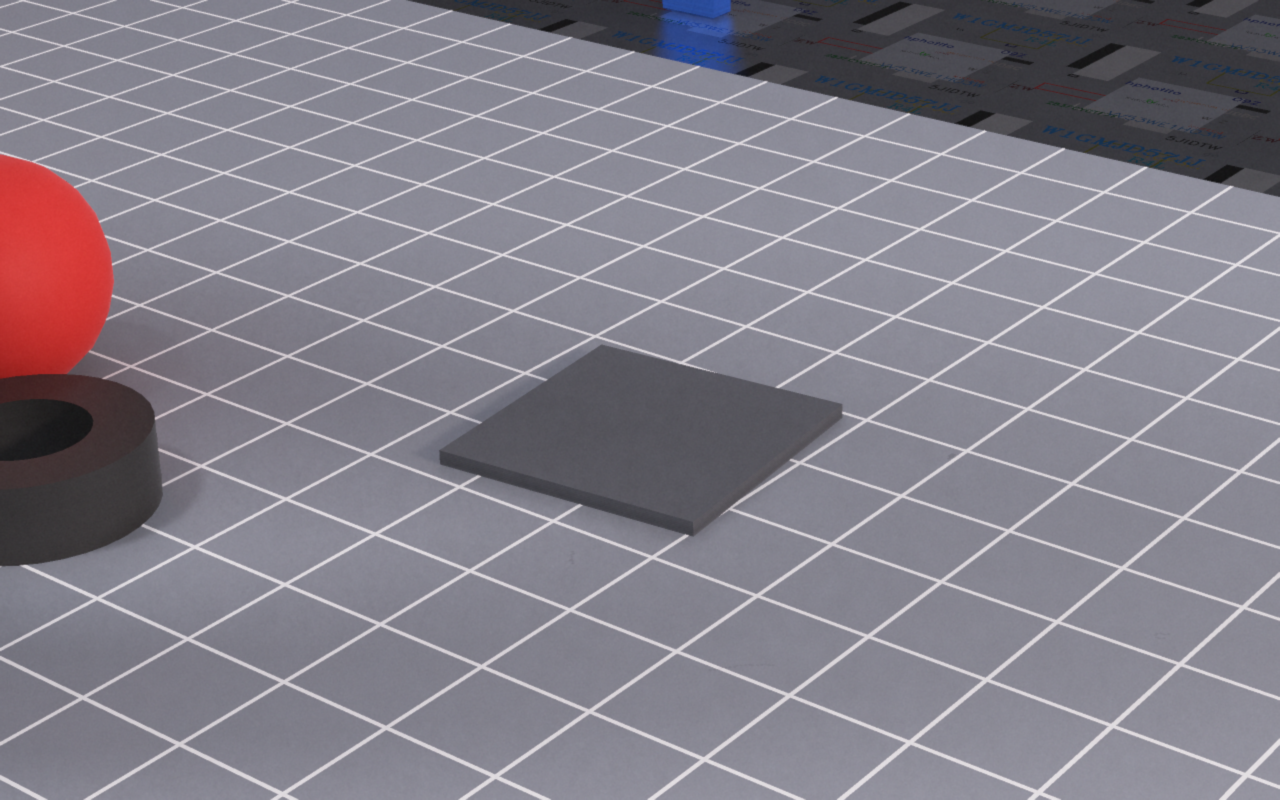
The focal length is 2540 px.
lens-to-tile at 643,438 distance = 60.2 cm
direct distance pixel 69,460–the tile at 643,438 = 13.3 cm
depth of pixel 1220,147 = 286.6 cm
